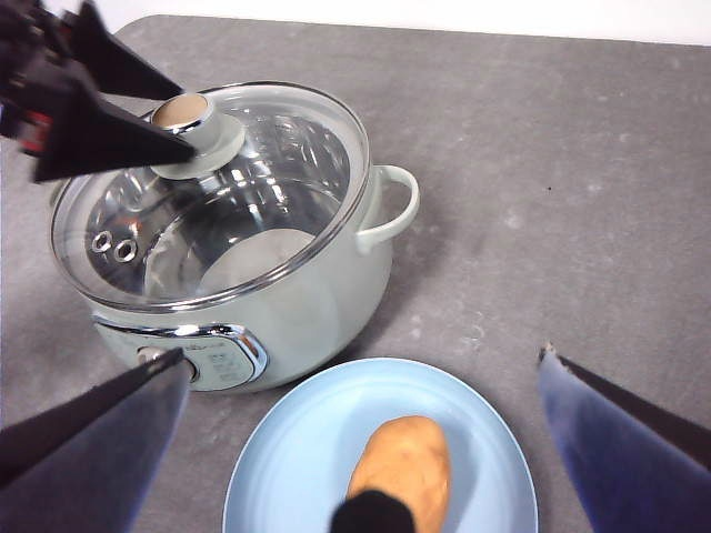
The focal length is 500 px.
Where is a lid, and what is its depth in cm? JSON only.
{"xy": [201, 232], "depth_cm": 46.9}
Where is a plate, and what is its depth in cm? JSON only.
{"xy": [297, 461], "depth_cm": 36.3}
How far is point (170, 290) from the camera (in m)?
0.42
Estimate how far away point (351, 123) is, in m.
0.38
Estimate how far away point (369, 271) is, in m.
0.37
